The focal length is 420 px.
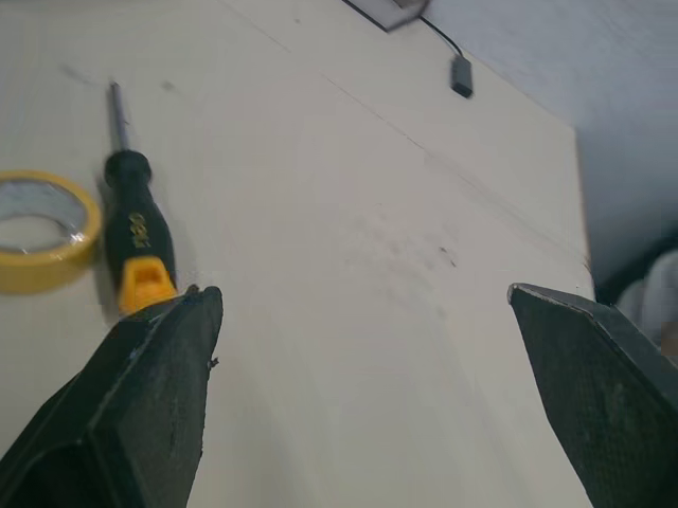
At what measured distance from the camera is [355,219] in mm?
259

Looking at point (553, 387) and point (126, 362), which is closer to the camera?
point (126, 362)

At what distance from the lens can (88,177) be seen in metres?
0.192

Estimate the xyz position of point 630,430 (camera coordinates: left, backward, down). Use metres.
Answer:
(-0.043, -0.061, 0.027)

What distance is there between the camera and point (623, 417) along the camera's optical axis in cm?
6.2

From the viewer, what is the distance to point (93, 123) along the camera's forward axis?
0.212m

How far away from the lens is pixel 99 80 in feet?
0.764

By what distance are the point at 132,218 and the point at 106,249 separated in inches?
0.60

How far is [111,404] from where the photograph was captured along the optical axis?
5.5 centimetres

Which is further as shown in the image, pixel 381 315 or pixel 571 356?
pixel 381 315

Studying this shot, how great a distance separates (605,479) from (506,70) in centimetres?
70.5

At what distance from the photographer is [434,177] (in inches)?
13.29

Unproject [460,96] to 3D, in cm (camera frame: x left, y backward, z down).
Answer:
(-14.0, -48.9, -18.1)

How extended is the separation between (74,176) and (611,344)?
0.696 ft

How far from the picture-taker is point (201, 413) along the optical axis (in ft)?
0.277

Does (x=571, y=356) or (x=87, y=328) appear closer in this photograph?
(x=571, y=356)

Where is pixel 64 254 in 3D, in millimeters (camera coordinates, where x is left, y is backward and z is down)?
(101, -150, 1)

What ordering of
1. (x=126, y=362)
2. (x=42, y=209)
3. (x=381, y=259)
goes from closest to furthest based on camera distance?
(x=126, y=362) < (x=42, y=209) < (x=381, y=259)

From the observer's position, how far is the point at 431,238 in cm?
28.2

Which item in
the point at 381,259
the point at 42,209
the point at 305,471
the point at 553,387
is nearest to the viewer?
the point at 553,387

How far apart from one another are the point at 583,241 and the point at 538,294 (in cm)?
35.4

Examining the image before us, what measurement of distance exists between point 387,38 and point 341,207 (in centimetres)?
34.3

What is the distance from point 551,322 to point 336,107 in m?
0.292
